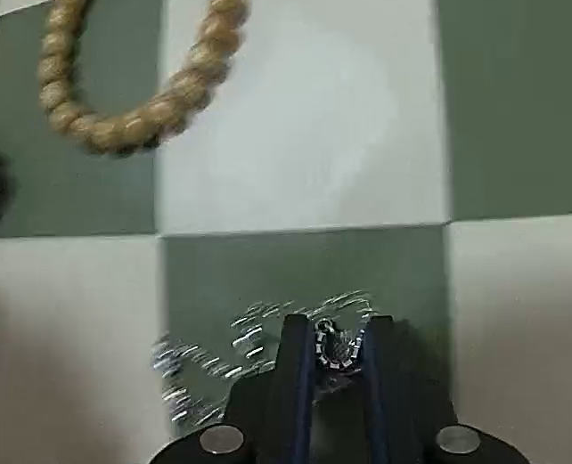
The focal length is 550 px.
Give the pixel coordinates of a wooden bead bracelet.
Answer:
[145, 25]

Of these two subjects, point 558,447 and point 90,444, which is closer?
point 558,447

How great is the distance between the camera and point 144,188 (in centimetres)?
14.6

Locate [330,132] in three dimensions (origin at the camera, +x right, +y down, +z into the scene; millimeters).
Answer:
(10, -24, 130)

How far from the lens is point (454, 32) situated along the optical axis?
0.398 feet

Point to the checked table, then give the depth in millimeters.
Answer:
(564, 87), 114 millimeters

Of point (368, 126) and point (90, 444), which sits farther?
point (90, 444)

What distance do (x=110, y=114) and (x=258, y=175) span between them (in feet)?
0.16

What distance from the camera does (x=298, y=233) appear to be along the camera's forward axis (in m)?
0.13

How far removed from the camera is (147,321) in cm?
14.5

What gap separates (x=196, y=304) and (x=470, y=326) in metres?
0.07

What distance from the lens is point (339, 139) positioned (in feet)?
0.42

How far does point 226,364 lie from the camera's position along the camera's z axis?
139mm

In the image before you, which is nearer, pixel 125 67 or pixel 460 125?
pixel 460 125

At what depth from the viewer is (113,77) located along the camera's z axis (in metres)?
0.15

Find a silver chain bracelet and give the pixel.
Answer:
[252,345]

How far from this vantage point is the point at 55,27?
15.4cm

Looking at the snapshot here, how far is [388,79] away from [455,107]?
1.7 centimetres

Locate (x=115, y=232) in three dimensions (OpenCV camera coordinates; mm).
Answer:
(-48, 1, 148)
